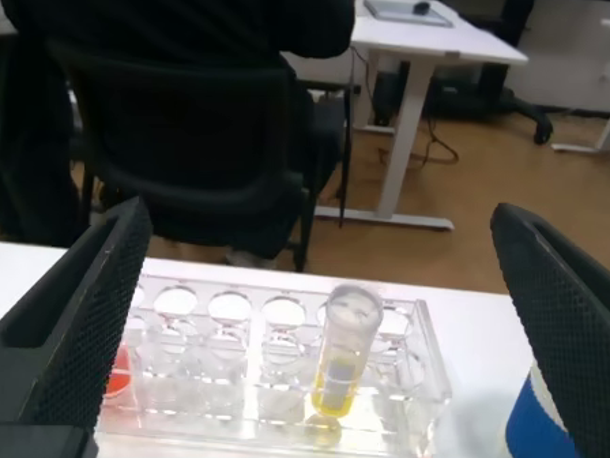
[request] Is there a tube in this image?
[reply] Yes
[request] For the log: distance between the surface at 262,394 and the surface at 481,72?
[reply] 297.1 centimeters
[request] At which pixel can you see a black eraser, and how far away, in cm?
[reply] Can't see any black eraser
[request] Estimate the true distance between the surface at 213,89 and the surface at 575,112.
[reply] 329.1 centimeters
